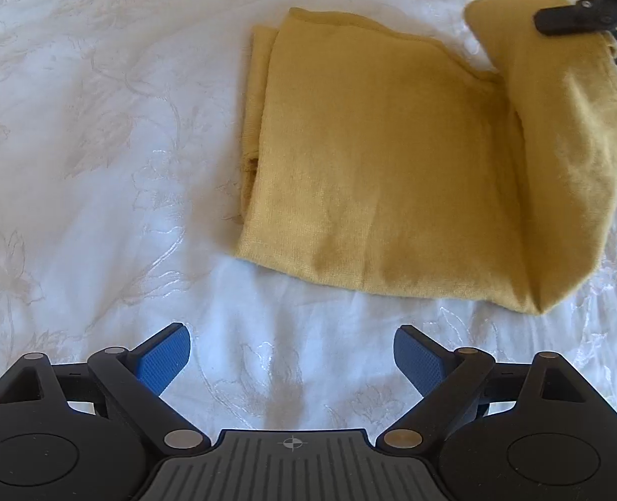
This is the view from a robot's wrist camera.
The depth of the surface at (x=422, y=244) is 8.8 in.
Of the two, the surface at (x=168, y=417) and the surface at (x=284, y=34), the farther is the surface at (x=284, y=34).
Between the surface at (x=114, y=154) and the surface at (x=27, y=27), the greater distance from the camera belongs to the surface at (x=27, y=27).
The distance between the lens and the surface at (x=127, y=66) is 9.9 in.
